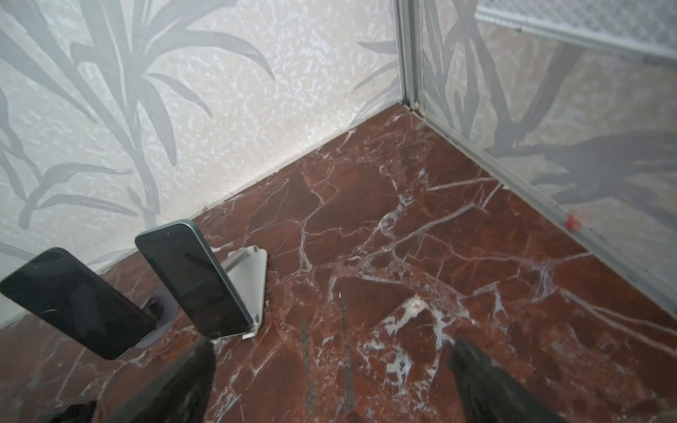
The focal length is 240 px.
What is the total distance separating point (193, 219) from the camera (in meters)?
0.479

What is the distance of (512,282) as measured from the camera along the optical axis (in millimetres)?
243

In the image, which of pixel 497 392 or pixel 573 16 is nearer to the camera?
pixel 497 392

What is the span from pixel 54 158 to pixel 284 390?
483mm

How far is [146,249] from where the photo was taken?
0.246 metres

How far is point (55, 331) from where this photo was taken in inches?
17.13

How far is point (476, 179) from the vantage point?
320mm

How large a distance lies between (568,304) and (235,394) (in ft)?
1.149

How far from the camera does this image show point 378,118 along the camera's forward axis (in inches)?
18.19

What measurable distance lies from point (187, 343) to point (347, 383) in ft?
0.761

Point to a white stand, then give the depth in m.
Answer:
(252, 286), 0.332 m

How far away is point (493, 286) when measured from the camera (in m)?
0.246

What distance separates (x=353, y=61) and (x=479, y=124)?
0.240 m

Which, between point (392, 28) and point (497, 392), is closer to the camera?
point (497, 392)

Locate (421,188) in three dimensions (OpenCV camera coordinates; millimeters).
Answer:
(131, -33, 341)

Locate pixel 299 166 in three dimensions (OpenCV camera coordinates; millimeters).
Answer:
(-59, -84, 460)

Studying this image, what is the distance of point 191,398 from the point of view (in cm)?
8.0

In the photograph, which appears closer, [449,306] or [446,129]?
[449,306]

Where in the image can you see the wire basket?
(586, 22)
